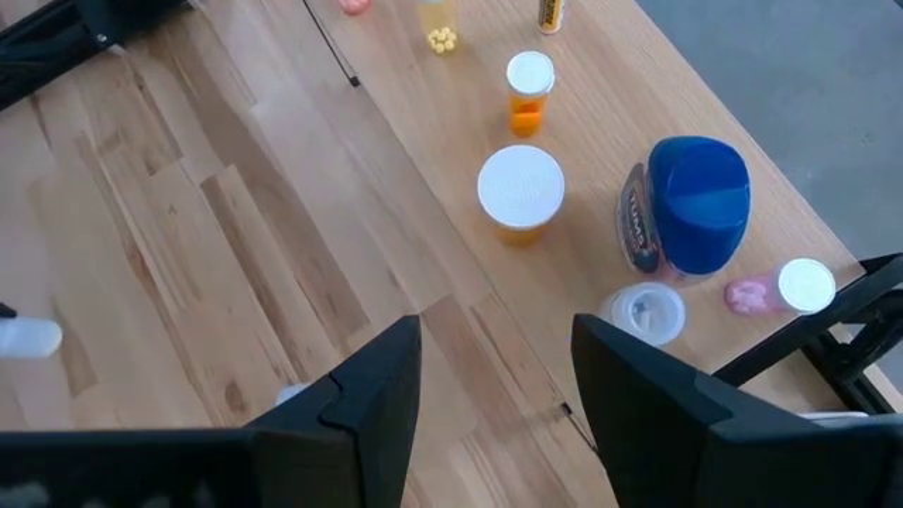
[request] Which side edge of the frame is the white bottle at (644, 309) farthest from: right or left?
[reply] left
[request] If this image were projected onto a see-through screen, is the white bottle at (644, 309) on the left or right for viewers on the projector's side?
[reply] right
